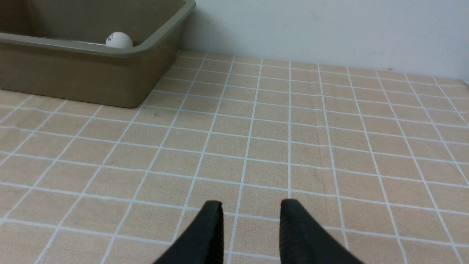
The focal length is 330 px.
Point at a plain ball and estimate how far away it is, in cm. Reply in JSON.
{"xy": [119, 40], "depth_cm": 50.4}
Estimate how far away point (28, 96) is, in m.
0.43
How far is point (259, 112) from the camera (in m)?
0.44
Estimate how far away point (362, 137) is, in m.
0.41
